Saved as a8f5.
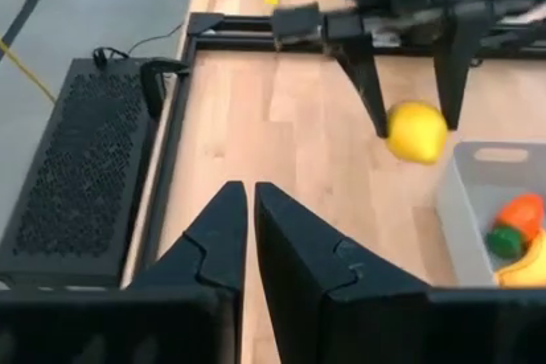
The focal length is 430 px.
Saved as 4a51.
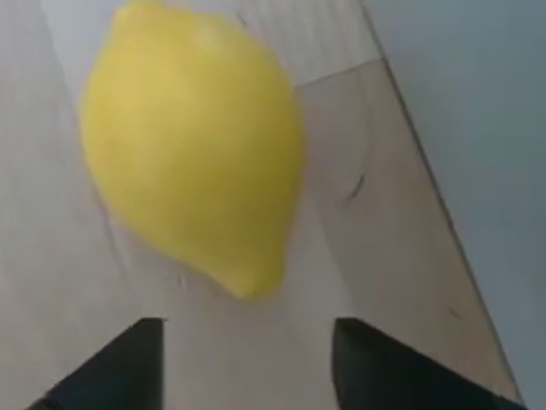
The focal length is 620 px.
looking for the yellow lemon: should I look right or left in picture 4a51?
Left
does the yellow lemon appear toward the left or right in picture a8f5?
Right
